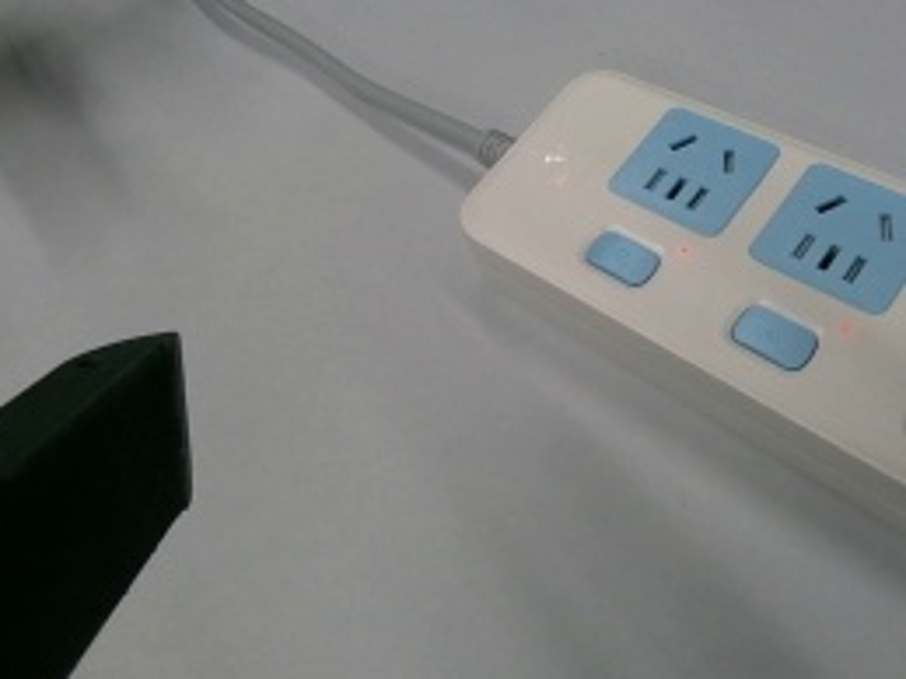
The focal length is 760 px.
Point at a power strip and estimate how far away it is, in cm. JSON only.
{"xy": [767, 274], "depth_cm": 18.3}
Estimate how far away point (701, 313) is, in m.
0.183
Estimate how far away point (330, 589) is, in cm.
20.1
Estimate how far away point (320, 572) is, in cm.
20.4
